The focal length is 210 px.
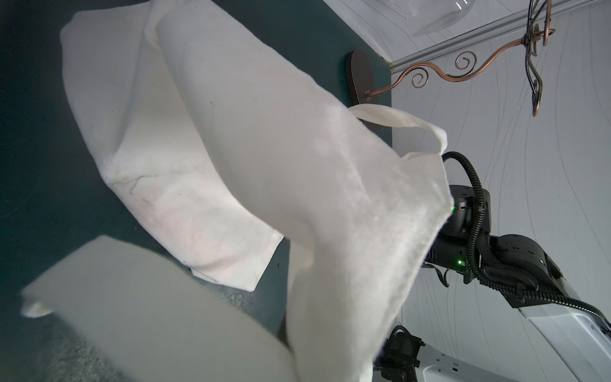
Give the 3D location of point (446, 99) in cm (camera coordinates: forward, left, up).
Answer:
(66.5, -44.6, 25.3)

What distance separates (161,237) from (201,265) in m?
0.06

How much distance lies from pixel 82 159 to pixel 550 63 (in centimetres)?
91.8

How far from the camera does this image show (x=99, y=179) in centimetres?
20.3

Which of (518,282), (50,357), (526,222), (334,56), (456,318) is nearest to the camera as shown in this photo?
(50,357)

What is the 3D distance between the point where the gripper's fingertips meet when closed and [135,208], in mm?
214

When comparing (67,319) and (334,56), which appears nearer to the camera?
(67,319)

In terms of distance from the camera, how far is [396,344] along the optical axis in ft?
1.65

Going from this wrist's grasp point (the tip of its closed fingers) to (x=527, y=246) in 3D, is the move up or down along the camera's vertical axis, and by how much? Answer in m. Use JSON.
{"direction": "down", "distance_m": 0.027}

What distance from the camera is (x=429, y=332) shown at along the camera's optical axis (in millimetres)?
706

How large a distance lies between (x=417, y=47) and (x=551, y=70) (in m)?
0.33

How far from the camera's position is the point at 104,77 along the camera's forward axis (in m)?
0.20

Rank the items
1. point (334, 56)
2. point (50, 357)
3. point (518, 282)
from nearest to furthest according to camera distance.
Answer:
1. point (50, 357)
2. point (518, 282)
3. point (334, 56)

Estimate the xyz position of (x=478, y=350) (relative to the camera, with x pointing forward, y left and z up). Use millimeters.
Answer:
(623, -512, -451)

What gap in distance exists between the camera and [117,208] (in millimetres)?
213

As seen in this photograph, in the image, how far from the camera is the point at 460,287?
651 millimetres

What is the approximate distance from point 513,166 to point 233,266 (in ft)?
2.39

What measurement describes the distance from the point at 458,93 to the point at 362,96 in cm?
33.8

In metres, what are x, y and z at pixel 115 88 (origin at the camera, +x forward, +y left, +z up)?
(0.210, 0.185, 0.091)

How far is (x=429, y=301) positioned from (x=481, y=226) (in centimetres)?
53.8

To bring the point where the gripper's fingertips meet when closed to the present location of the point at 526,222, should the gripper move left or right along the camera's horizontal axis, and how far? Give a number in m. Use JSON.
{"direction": "right", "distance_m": 0.580}

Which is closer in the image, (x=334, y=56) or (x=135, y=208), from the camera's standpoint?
(x=135, y=208)

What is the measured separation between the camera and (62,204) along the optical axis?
0.611 feet

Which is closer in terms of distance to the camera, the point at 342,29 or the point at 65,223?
the point at 65,223

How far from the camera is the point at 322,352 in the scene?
64mm

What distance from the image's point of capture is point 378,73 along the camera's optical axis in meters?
0.66

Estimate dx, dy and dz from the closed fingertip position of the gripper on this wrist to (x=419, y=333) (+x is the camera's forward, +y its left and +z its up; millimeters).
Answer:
(628, -395, -416)
